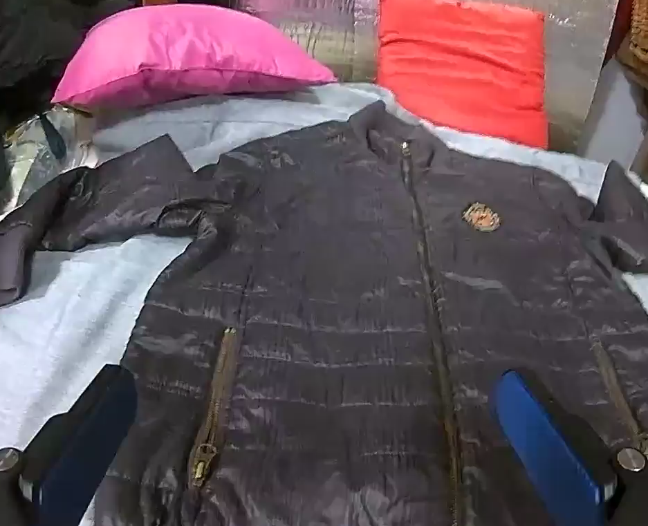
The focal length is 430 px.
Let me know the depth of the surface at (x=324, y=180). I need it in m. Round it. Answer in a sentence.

The range from the camera to the surface at (x=324, y=180) is 0.51 m.

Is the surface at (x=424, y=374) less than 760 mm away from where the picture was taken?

yep

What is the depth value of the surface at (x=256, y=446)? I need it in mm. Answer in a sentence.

The surface at (x=256, y=446) lies at roughly 259 mm from the camera.

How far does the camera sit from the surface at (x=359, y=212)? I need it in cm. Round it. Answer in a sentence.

The distance from the camera to the surface at (x=359, y=212) is 47 cm.

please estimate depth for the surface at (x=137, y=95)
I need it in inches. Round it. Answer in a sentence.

The estimated depth of the surface at (x=137, y=95) from the camera is 20 in.

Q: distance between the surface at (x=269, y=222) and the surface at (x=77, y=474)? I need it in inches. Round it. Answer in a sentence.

The estimated distance from the surface at (x=77, y=474) to the surface at (x=269, y=222) is 15 in.

